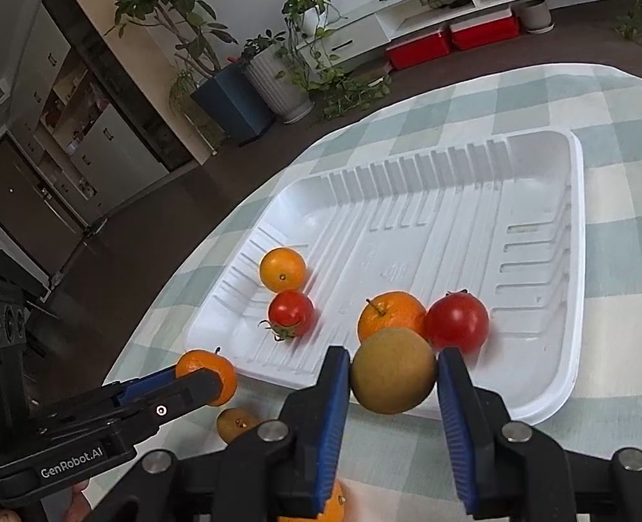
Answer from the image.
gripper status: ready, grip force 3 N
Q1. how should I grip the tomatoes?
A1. Use a light, even grip so the skin doesn't split or bruise.

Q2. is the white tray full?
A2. No, most of the tray is still empty.

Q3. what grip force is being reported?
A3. 3 N

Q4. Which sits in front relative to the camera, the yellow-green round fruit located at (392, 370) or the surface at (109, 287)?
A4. Of the surface at (109, 287) and the yellow-green round fruit located at (392, 370), the one nearer the lens is the yellow-green round fruit located at (392, 370).

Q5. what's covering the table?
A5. A pale green and white checkered tablecloth covers it.

